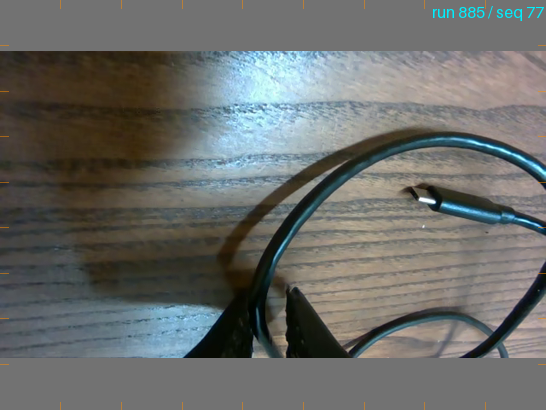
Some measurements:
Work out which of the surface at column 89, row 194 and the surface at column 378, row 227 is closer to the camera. surface at column 89, row 194
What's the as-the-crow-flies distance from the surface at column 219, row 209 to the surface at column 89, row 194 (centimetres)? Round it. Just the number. 3
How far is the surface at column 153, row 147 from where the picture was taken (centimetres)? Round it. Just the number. 7
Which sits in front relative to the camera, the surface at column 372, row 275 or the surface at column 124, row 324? surface at column 124, row 324
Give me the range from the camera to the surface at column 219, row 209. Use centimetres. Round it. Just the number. 8
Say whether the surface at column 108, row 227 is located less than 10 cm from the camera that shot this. yes
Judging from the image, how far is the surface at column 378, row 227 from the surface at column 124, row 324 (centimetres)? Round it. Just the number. 9
